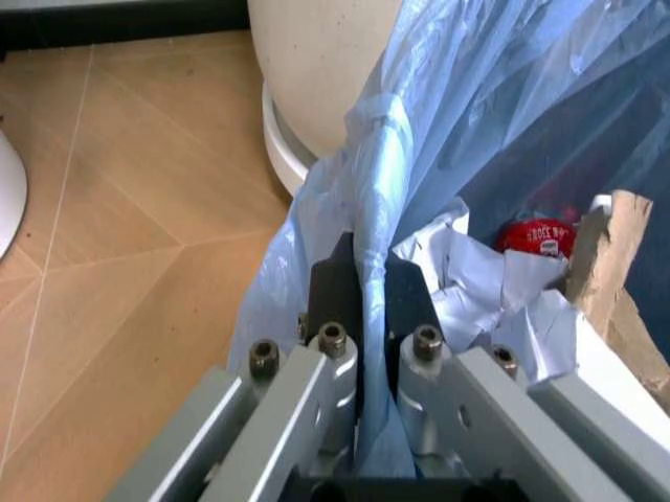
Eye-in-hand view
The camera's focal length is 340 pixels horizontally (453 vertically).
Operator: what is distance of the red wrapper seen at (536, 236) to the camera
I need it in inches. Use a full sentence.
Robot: The picture puts the red wrapper seen at (536, 236) at a depth of 9.0 inches.
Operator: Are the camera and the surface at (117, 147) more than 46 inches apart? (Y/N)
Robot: N
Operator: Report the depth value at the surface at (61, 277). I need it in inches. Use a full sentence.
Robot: Looking through the camera, the surface at (61, 277) is about 20.2 inches away.
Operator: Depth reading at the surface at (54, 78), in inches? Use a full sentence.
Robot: The distance from the camera to the surface at (54, 78) is 27.4 inches.
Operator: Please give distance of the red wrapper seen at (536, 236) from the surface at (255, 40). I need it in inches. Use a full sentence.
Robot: The estimated distance from the surface at (255, 40) to the red wrapper seen at (536, 236) is 14.2 inches.
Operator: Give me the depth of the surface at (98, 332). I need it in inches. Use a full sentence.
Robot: The surface at (98, 332) is at a depth of 19.0 inches.
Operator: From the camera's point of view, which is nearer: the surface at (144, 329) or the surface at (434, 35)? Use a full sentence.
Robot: Looking at the surface at (144, 329) and the surface at (434, 35), what sits nearer the lens is the surface at (434, 35).
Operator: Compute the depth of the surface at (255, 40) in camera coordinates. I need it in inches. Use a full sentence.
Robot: The surface at (255, 40) lies at roughly 16.7 inches from the camera.
